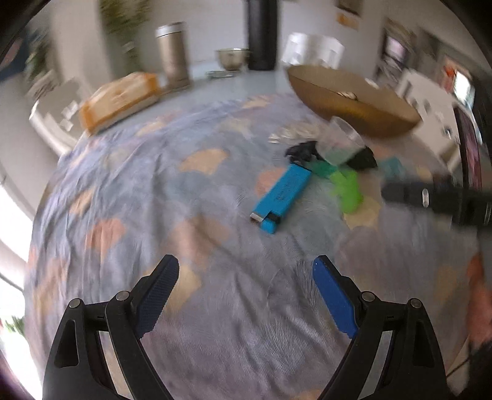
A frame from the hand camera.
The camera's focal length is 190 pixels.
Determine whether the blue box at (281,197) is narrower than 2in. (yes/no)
yes

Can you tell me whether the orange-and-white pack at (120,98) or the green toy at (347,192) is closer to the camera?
the green toy

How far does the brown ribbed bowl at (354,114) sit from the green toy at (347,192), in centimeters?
~12.1cm

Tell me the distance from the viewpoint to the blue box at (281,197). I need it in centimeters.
~16.0cm

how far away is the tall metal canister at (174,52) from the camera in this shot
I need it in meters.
~0.324m

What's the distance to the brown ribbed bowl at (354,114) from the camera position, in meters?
~0.188m

